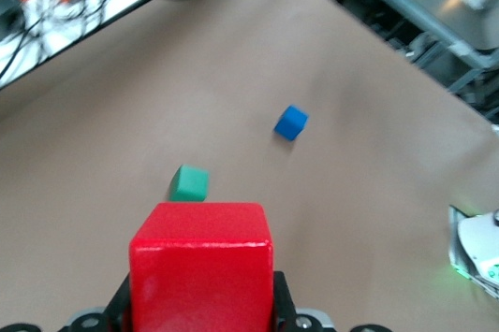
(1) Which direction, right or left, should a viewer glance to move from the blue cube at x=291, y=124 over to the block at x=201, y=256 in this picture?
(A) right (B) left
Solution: (B) left
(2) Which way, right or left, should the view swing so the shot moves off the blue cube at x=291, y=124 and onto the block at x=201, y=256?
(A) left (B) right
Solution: (A) left
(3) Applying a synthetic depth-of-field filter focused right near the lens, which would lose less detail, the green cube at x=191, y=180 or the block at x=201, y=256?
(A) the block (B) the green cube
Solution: (A) the block
